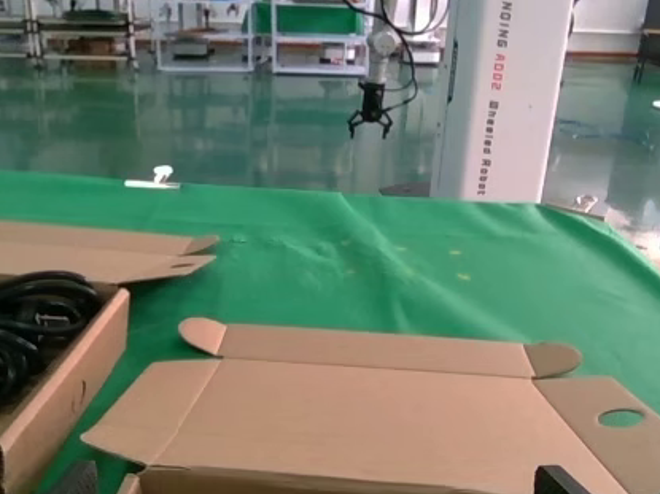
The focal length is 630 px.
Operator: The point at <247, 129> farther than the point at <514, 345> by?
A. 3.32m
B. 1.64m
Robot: A.
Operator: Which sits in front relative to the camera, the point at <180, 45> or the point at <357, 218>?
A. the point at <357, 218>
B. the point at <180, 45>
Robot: A.
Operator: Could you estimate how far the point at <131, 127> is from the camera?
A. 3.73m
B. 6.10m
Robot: A.
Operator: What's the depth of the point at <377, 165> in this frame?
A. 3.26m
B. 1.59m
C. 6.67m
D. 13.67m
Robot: A.
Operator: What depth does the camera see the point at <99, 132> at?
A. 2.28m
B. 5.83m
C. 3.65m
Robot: C.
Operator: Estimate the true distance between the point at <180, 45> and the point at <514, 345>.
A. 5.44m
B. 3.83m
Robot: A.
